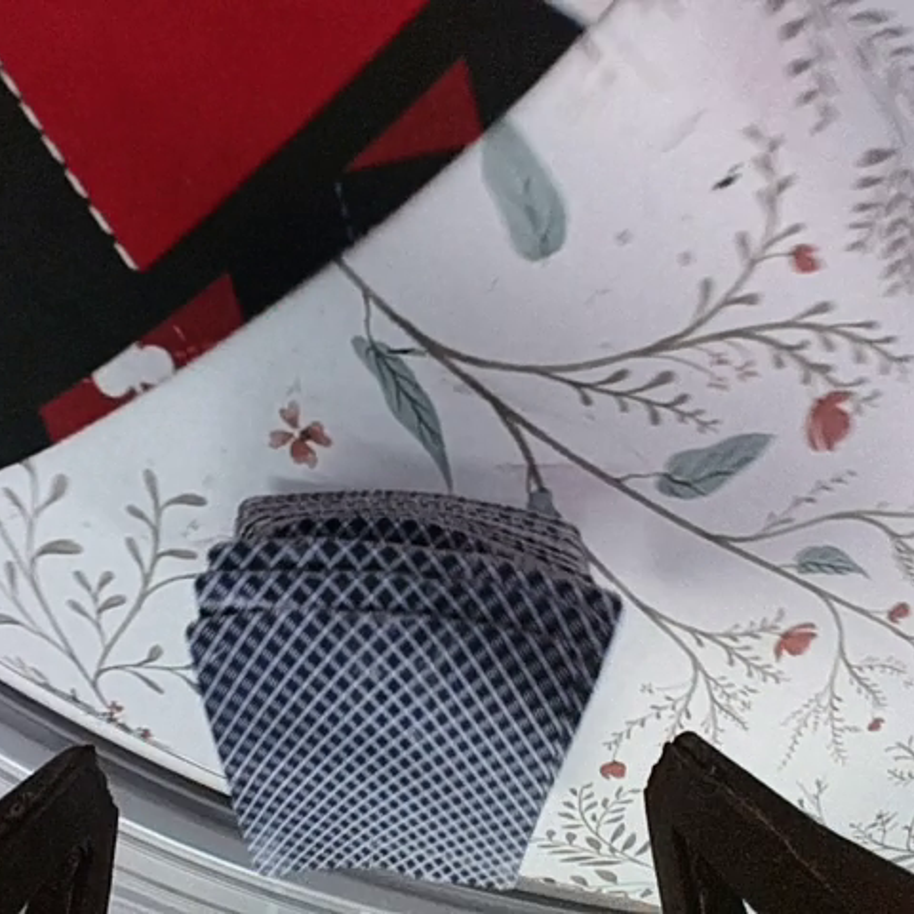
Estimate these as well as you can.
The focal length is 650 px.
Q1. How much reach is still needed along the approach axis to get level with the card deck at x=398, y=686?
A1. Approx. 0.4 inches.

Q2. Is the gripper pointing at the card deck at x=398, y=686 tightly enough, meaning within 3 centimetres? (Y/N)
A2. Y.

